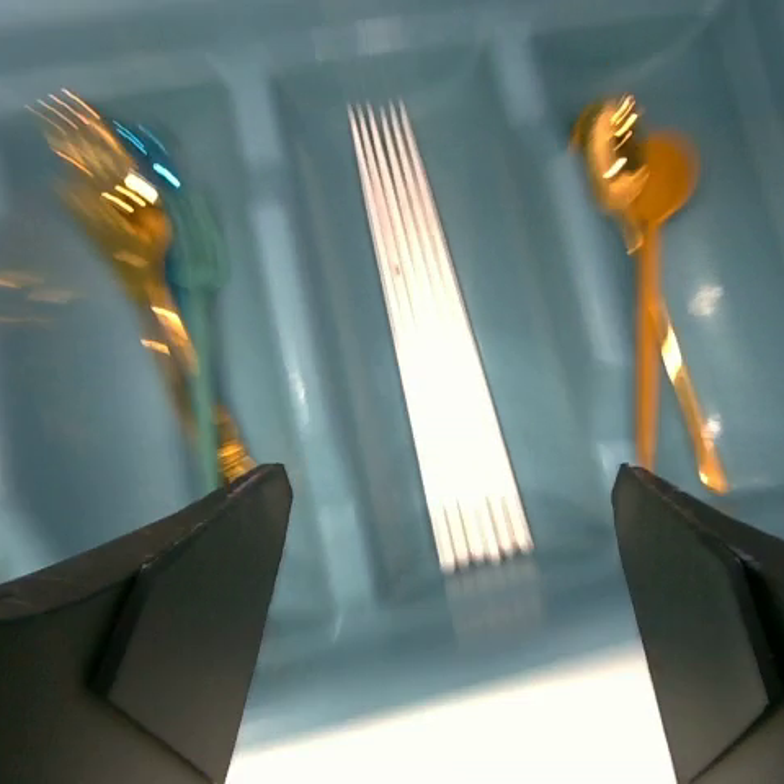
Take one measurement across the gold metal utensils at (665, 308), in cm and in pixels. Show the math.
Physical size ≈ 20.5 cm
Endpoints: (622, 95), (701, 482)
Size in the image = √((701 - 622)² + (482 - 95)²) = 395 px
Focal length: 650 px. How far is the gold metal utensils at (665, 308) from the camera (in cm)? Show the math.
Depth = focal length × physical size / size in the image = 650 × 20.5 / 395 = 33.7 cm
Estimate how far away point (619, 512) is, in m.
0.146
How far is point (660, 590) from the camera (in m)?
0.116
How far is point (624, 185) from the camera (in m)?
0.326
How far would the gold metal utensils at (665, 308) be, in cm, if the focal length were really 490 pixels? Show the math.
Depth = focal length × physical size / size in the image = 490 × 20.5 / 395 = 25.4 cm
